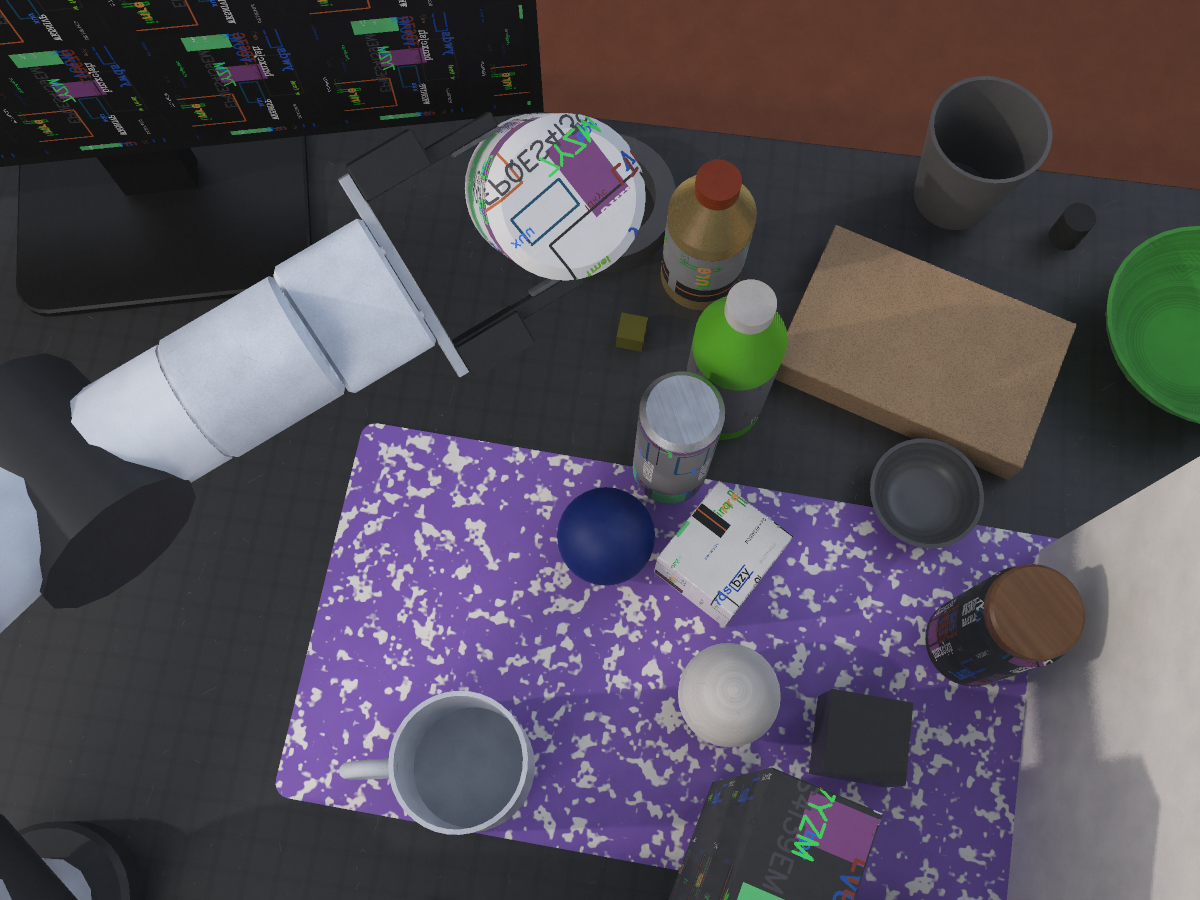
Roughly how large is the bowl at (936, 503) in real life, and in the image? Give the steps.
Physical size ≈ 7.9 cm
Endpoints: (886, 452), (967, 534)
Size in the image = sqrt((967 - 886)^2 + (534 - 452)^2) = 115 px
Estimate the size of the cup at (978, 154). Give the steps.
Physical size ≈ 8.5 cm
Endpoints: (934, 107), (1012, 191)
Size in the image = sqrt((1012 - 934)^2 + (191 - 107)^2) = 115 px
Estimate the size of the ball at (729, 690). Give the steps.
Physical size ≈ 6.5 cm
Endpoints: (729, 643), (729, 746)
Size in the image = 746 - 643 = 103 px
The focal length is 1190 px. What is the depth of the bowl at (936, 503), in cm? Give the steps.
Distance from the camera = focal length * physical size / size in the image = 1190 * 7.9 / 115 = 81.7 cm
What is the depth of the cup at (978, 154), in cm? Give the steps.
Distance from the camera = focal length * physical size / size in the image = 1190 * 8.5 / 115 = 88.0 cm
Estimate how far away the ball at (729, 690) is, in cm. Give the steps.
Distance from the camera = focal length * physical size / size in the image = 1190 * 6.5 / 103 = 75.1 cm
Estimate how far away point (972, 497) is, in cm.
83.3
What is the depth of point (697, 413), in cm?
72.6
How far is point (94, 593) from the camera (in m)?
0.547
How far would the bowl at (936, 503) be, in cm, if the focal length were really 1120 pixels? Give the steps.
Distance from the camera = focal length * physical size / size in the image = 1120 * 7.9 / 115 = 76.9 cm
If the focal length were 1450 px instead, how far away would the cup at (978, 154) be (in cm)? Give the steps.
Distance from the camera = focal length * physical size / size in the image = 1450 * 8.5 / 115 = 107.2 cm
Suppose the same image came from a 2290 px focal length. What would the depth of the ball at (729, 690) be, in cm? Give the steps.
Distance from the camera = focal length * physical size / size in the image = 2290 * 6.5 / 103 = 144.5 cm
